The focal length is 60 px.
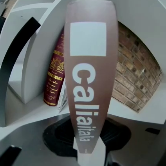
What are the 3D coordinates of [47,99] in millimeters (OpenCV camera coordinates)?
(-117, 55, 177)

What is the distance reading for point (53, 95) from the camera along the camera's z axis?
0.171m

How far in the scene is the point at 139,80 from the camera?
0.360m

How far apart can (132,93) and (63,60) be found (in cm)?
54.3

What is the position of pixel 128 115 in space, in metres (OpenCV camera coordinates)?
(0.344, 0.245, 0.349)

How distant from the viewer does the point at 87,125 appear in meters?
0.067

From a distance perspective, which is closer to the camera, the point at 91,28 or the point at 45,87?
the point at 91,28

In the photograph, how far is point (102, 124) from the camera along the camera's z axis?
0.065 meters

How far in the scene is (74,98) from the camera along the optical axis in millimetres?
54

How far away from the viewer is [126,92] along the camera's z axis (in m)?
0.402

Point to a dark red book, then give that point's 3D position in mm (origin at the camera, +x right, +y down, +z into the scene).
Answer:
[54,78], at (-78, -12, 152)

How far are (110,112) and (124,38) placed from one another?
0.492m

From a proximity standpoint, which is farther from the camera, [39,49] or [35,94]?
[35,94]

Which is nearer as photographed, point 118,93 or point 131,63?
point 131,63

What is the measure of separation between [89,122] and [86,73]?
0.195 ft

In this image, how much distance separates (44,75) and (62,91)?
0.091 meters

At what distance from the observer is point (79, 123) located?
67 mm

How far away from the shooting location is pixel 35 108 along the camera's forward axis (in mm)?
147
